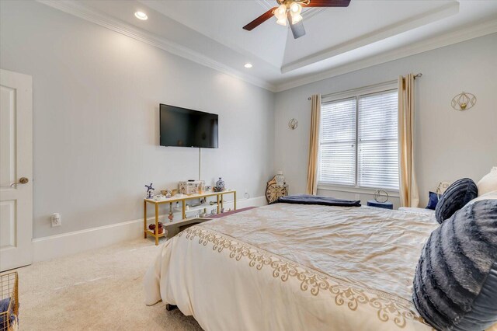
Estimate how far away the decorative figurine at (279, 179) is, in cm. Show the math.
Edges: (277, 171), (282, 186)
Physical size ≈ 38.1 cm
Size in pixels = sqrt((282 - 277)^2 + (186 - 171)^2) = 16 px
Focal length ≈ 220 px
Depth = focal length * physical size / size in pixels = 220 * 38.1 / 16 = 523.9 cm
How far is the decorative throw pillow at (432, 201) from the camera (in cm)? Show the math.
Edges: (434, 191), (430, 209)
Physical size ≈ 23.8 cm
Size in pixels = sqrt((434 - 430)^2 + (209 - 191)^2) = 18 px
Depth = focal length * physical size / size in pixels = 220 * 23.8 / 18 = 290.9 cm
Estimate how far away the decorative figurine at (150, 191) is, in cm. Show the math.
Edges: (149, 183), (151, 198)
Physical size ≈ 21.7 cm
Size in pixels = sqrt((151 - 149)^2 + (198 - 183)^2) = 15 px
Depth = focal length * physical size / size in pixels = 220 * 21.7 / 15 = 318.3 cm
